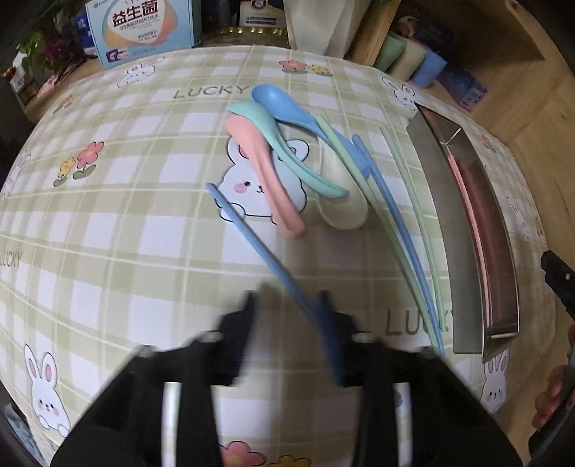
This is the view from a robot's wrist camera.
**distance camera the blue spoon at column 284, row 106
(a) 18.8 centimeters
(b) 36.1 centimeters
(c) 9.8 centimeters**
(a)

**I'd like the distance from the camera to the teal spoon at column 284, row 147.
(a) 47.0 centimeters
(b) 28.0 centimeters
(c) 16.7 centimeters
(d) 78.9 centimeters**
(c)

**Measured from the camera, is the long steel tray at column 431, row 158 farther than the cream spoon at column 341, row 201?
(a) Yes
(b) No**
(a)

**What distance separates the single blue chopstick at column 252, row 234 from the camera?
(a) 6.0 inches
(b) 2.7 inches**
(a)

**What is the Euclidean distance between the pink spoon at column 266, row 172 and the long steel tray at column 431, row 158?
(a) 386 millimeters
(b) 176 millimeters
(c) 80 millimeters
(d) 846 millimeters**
(b)

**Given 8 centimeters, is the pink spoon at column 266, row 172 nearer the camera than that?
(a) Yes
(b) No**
(b)

